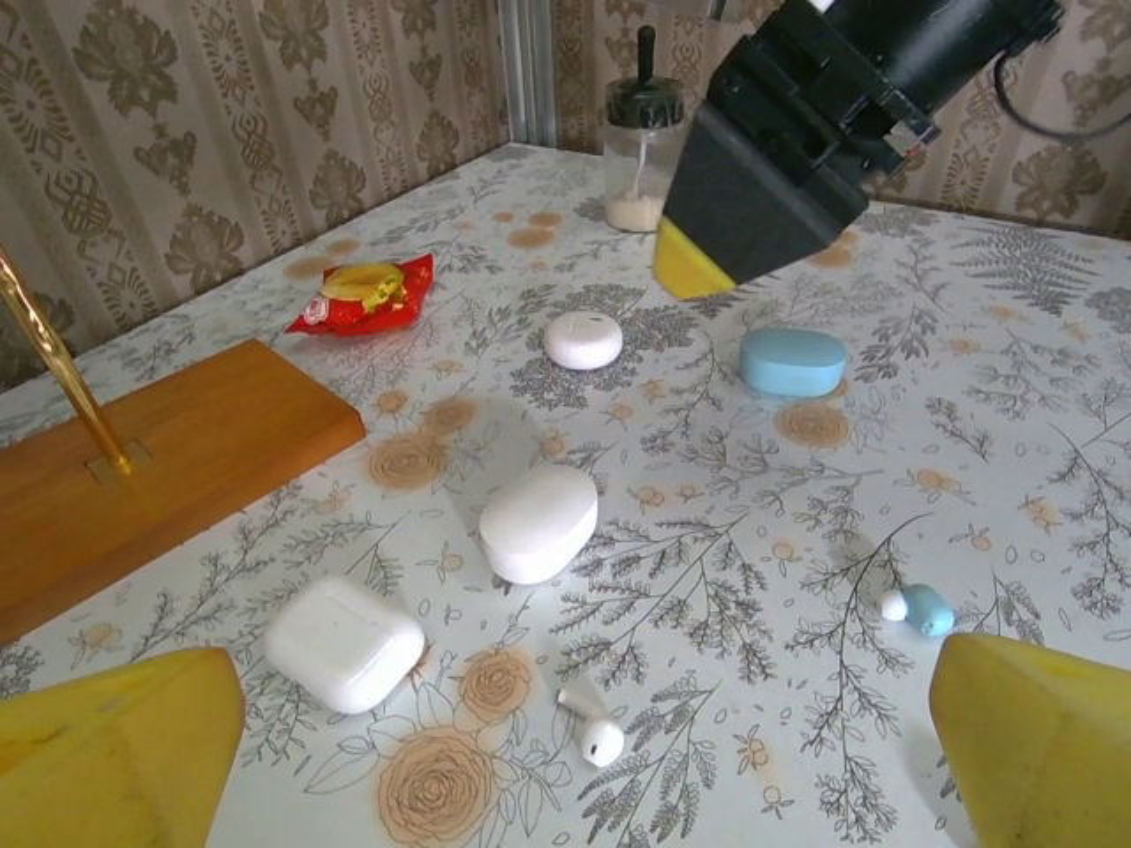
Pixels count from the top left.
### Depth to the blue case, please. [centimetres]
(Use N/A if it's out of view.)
about 38.3 cm

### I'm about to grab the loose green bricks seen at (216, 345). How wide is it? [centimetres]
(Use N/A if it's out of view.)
N/A

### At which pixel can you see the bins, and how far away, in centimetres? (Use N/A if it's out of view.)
N/A

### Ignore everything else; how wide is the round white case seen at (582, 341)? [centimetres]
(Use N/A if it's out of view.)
about 4.8 cm

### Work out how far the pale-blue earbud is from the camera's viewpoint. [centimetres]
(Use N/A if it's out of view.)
about 27.0 cm

